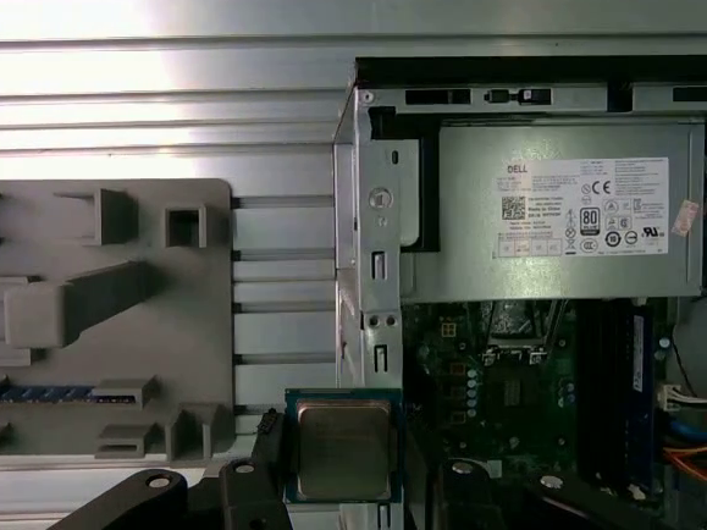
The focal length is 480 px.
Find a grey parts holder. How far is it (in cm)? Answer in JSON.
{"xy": [87, 288], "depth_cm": 25.5}
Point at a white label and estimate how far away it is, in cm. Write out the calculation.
Position in the image: (562, 206)
Opposite edges: (497, 209), (668, 206)
Size in pixels = sqrt((668 - 497)^2 + (209 - 206)^2) = 171 px
Physical size ≈ 7.7 cm
Distance = focal length * physical size / size in pixels = 480 * 7.7 / 171 = 21.6 cm
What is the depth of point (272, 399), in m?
0.37
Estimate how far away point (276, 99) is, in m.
0.36
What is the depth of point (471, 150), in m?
0.21
